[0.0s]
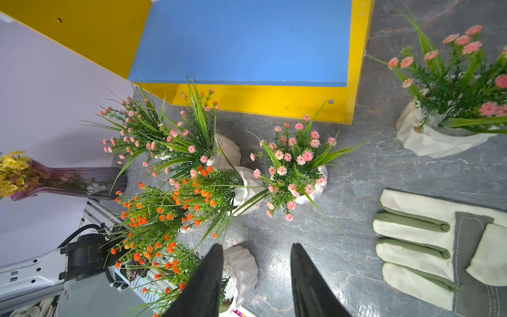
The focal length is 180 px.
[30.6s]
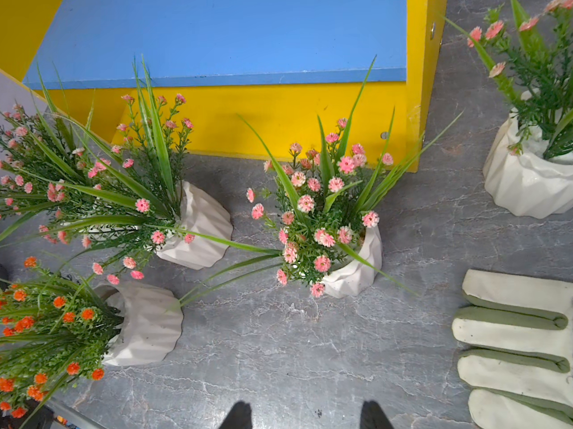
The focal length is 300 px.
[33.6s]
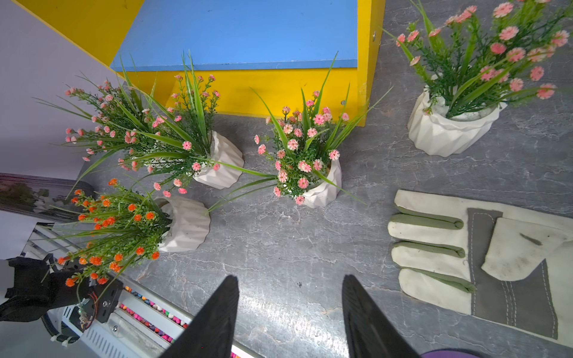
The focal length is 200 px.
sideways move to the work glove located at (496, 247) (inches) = 10.0 to the right
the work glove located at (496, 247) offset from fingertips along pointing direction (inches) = 4.7
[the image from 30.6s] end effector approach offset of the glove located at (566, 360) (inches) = 4.9
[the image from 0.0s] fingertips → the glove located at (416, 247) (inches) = 11.5
